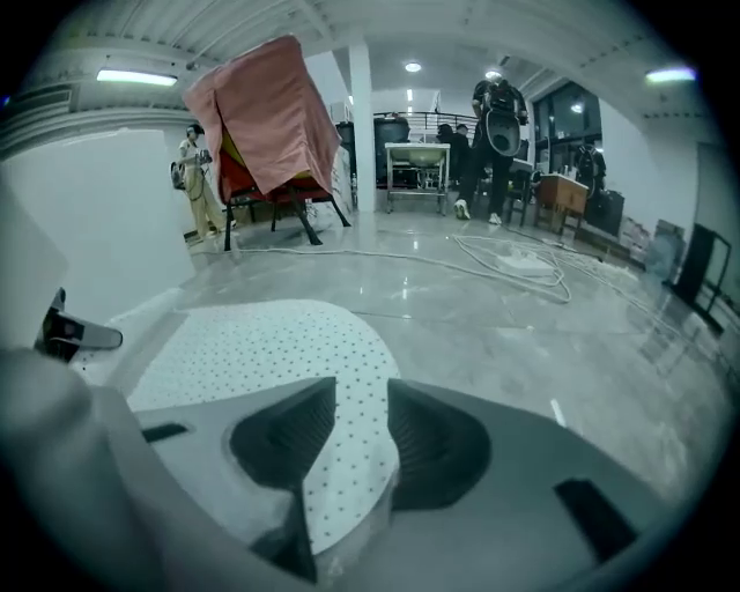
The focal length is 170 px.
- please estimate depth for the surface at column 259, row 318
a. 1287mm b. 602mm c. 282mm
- c.
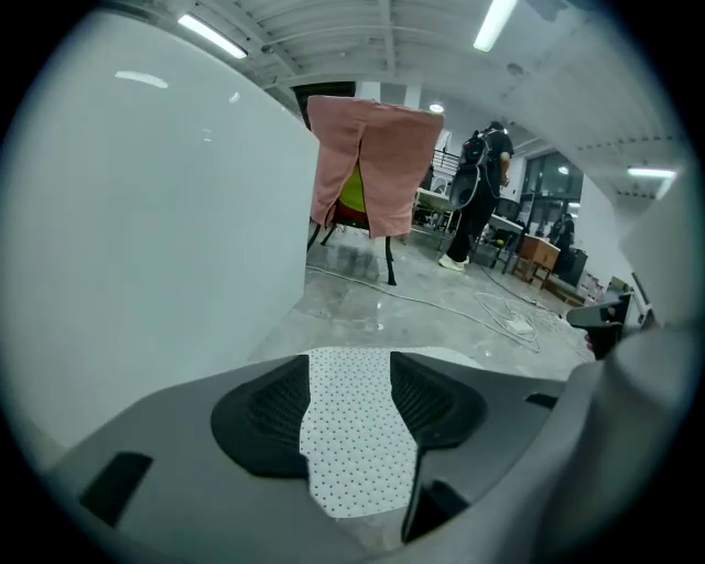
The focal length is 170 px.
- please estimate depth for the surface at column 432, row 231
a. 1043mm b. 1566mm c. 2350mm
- c.
